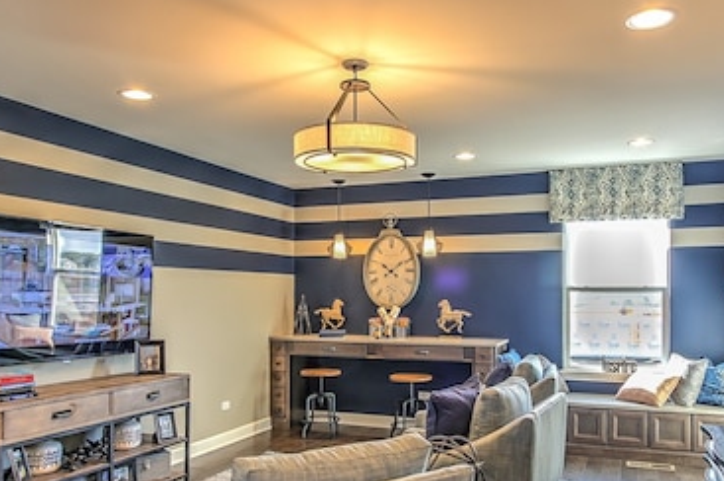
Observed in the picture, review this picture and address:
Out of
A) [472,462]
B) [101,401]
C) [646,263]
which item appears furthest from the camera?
[646,263]

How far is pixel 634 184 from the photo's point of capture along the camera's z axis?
593 centimetres

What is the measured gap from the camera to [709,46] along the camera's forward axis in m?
3.14

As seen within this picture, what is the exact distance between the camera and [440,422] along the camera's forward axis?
10.6ft

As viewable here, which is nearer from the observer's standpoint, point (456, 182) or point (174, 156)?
point (174, 156)

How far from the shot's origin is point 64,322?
421 centimetres

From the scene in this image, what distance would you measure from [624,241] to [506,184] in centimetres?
126

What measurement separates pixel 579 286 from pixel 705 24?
144 inches

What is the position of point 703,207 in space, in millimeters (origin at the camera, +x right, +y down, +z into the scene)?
(3101, -289, 5821)

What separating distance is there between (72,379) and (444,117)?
3.08 metres

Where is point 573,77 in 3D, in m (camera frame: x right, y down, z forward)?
(1.18, -0.90, 3.63)

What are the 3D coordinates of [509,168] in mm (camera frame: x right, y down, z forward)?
(1431, -684, 6261)

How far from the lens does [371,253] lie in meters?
7.01

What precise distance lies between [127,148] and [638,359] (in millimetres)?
4819

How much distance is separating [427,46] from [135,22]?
4.38 ft

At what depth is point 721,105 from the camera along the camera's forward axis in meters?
4.13

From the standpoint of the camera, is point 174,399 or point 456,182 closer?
point 174,399

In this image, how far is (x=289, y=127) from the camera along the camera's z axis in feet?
15.6

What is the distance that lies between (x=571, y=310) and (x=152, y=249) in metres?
3.87

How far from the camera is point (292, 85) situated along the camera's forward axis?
382 cm

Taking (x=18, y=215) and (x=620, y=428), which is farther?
(x=620, y=428)

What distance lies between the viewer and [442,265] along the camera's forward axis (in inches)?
265

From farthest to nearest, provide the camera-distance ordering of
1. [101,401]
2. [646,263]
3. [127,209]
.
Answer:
1. [646,263]
2. [127,209]
3. [101,401]
